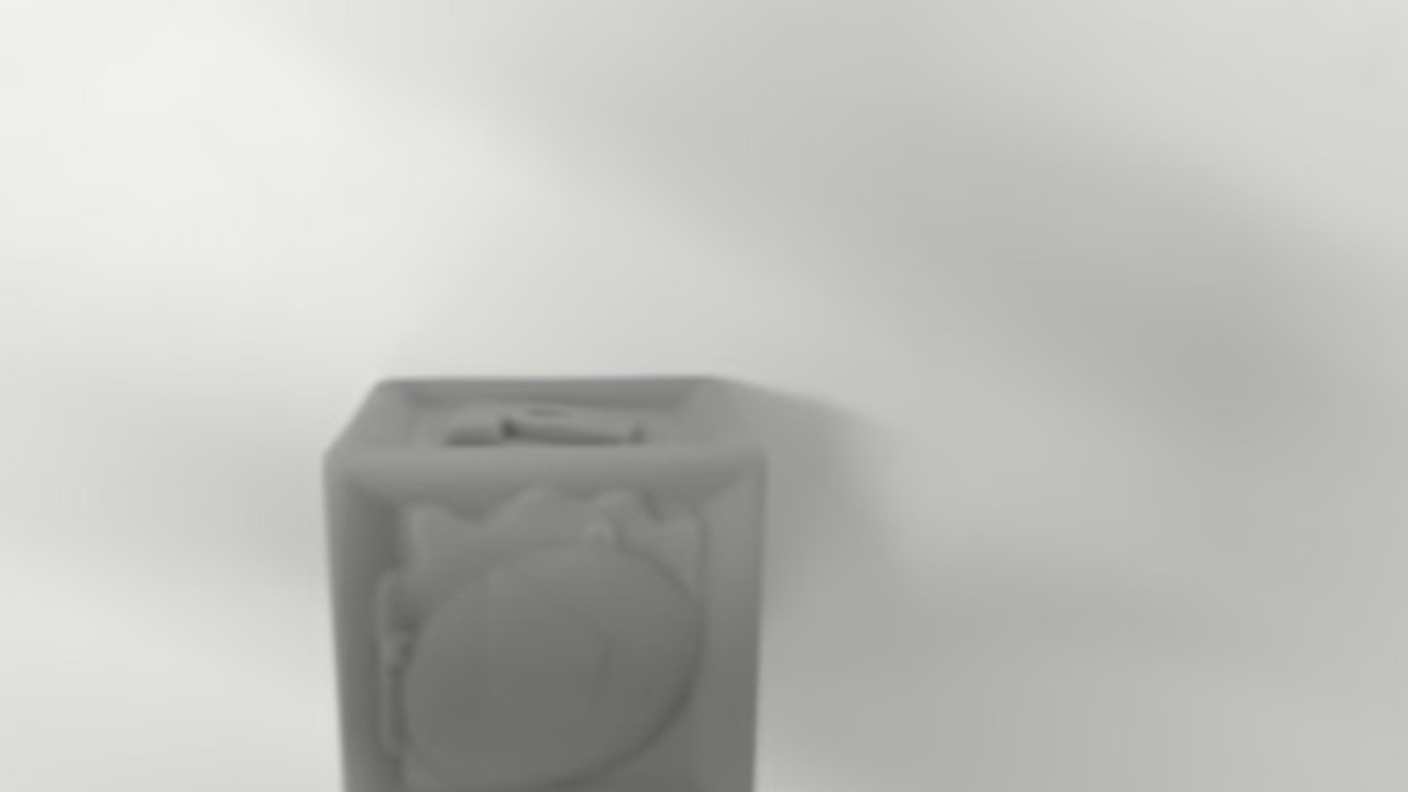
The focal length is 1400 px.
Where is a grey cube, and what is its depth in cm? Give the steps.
Pixel: (545, 540)
Opposite edges: (334, 611), (756, 611)
Apparent size = 756 - 334 = 422 px
Physical size ~ 5.3 cm
Distance = focal length * physical size / apparent size = 1400 * 5.3 / 422 = 17.6 cm
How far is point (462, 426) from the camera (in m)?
0.191
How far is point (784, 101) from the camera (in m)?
0.209
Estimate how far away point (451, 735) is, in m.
0.182
